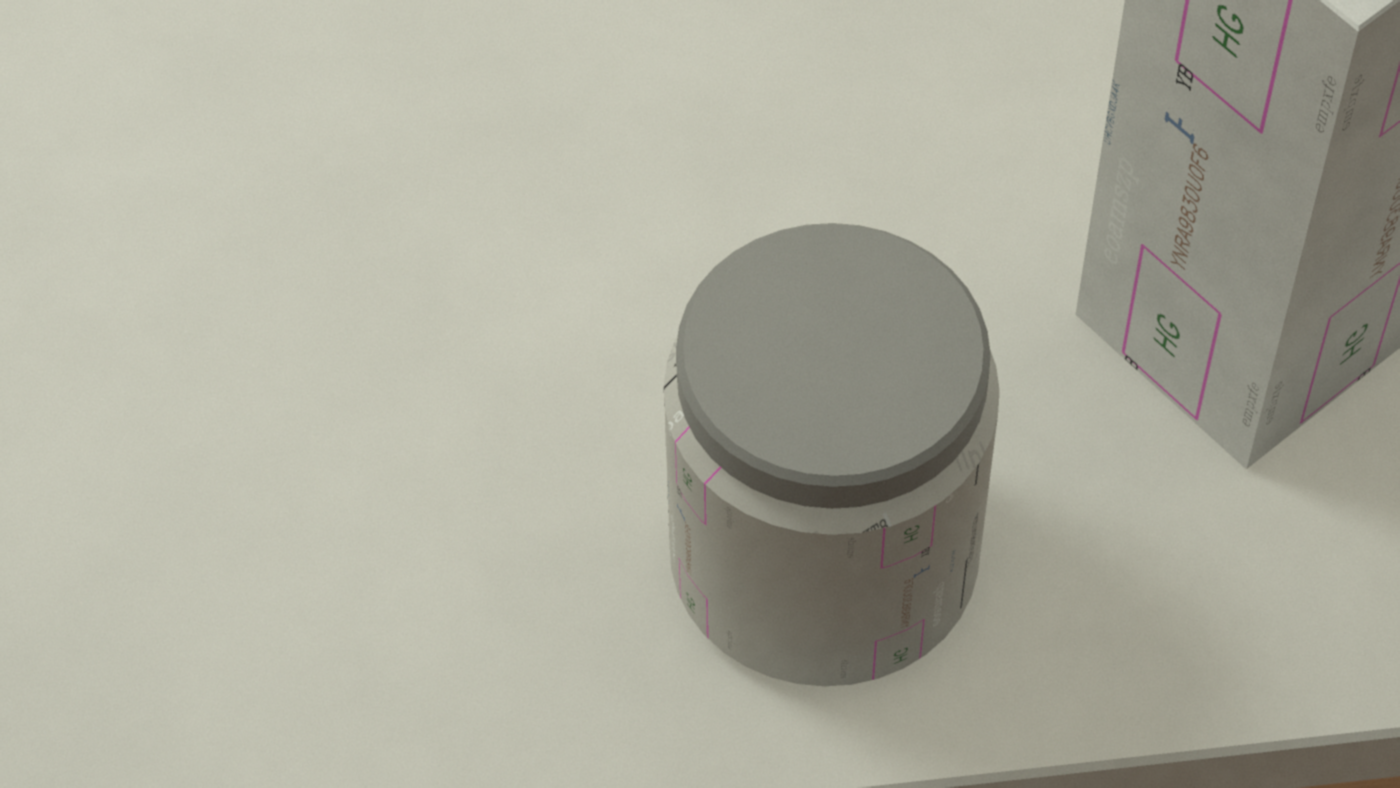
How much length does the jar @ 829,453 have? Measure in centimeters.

About 13.2cm, I think.

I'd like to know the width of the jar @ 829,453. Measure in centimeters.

Somewhere near 8.5cm.

